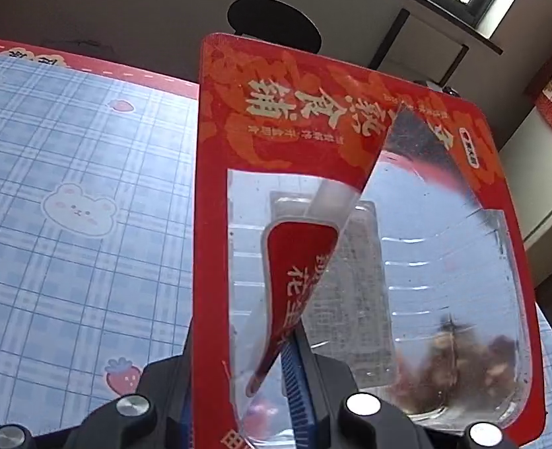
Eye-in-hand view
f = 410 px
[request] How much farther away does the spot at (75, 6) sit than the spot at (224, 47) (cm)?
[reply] Approx. 87 cm.
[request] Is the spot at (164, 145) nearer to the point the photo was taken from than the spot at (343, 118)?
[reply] Nope.
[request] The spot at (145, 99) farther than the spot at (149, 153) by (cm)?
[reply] Approx. 6 cm.
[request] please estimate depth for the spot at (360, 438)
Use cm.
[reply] Approx. 7 cm.
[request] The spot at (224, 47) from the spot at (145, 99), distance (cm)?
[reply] Approx. 37 cm.
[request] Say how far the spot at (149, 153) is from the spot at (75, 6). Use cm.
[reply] Approx. 97 cm.
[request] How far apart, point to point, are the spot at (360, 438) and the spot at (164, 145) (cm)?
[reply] Approx. 39 cm.
